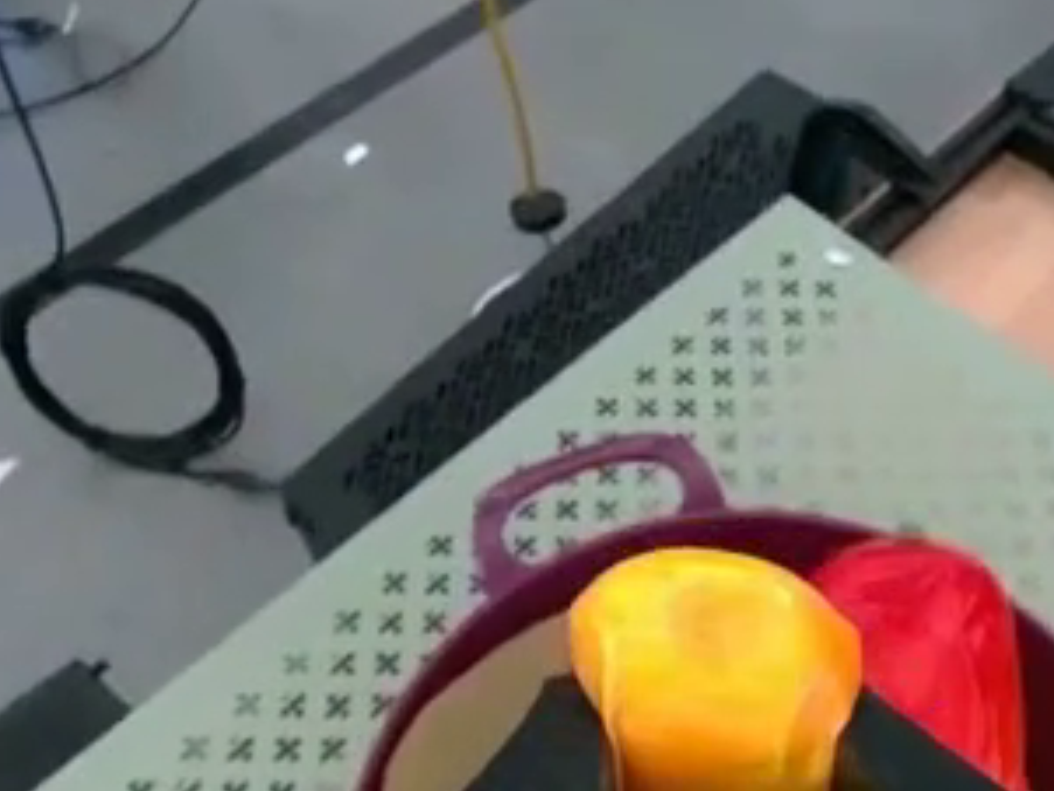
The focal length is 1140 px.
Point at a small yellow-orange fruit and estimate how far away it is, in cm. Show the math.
Location: (712, 645)
Opposite edges: (607, 721), (845, 721)
Span in the image = 845 - 607 = 238 px
Actual span ≈ 1.9 cm
Depth = focal length · actual span / span in the image = 1140 · 1.9 / 238 = 9.1 cm
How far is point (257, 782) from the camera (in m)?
0.266
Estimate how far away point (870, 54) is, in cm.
183.1
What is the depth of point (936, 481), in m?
0.311
